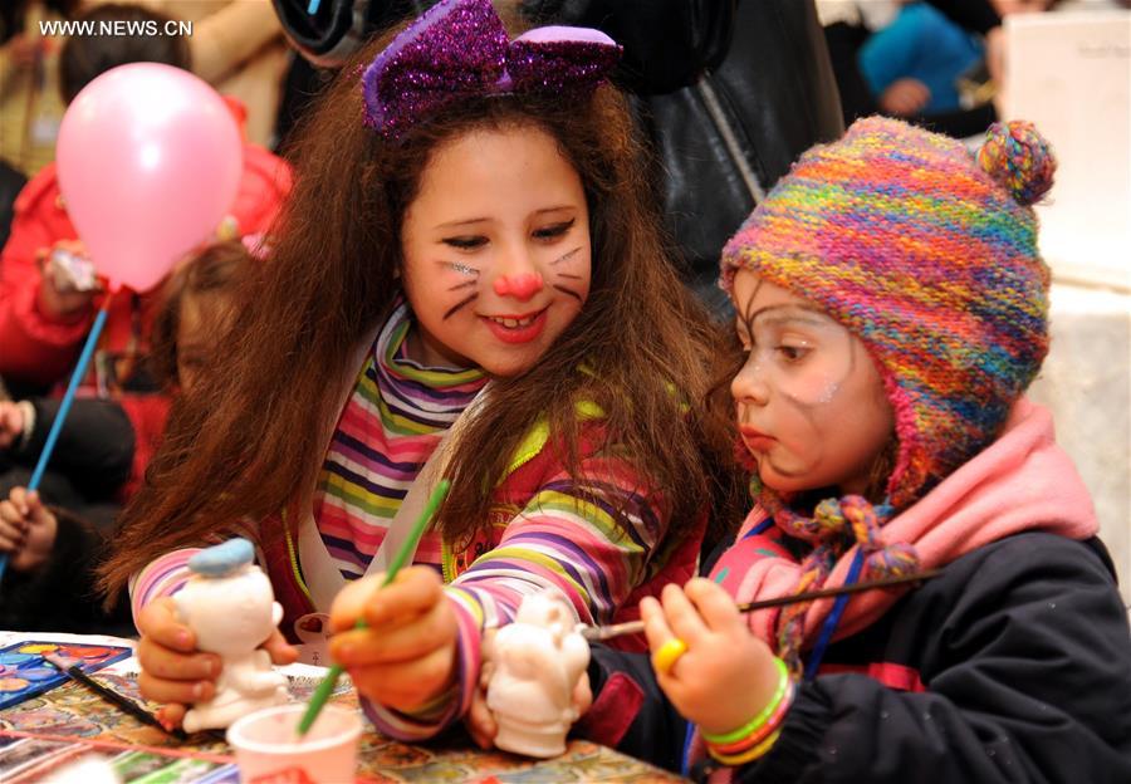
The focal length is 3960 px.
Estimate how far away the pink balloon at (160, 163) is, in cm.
327.6
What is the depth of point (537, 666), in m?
2.412
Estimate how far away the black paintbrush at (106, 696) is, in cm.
252.9
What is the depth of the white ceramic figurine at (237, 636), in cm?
245.6
